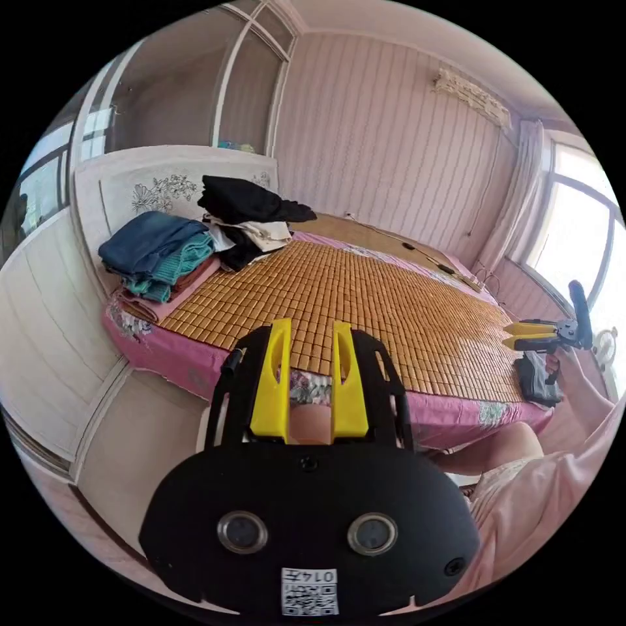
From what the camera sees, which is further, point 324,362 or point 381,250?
point 381,250

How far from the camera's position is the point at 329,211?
197.7 cm

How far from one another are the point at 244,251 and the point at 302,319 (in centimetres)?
33.6

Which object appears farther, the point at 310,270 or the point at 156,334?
the point at 310,270

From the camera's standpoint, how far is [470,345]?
623 mm

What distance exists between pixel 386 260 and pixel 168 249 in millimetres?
1166

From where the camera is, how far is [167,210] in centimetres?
64.8

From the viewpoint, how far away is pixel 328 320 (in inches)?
22.51

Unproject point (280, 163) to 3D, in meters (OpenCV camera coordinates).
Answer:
(-0.401, -1.808, 1.649)

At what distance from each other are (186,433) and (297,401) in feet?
2.323

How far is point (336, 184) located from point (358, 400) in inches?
90.97

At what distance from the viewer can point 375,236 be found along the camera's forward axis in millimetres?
1588

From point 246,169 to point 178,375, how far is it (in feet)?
5.021

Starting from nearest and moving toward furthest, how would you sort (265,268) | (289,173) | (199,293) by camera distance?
1. (199,293)
2. (265,268)
3. (289,173)

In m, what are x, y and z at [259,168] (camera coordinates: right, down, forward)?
(-0.503, -1.367, 1.286)

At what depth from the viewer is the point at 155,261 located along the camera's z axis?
37.0 cm

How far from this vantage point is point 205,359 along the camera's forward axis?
0.416 m

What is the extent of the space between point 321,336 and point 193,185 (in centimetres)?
110.5

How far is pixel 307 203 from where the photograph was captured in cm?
194.6

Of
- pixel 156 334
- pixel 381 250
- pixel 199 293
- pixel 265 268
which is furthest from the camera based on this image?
pixel 381 250

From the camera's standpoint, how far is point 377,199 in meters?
1.783

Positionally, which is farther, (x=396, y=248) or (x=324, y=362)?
(x=396, y=248)

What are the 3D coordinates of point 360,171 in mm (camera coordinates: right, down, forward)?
(507, -1638, 1612)
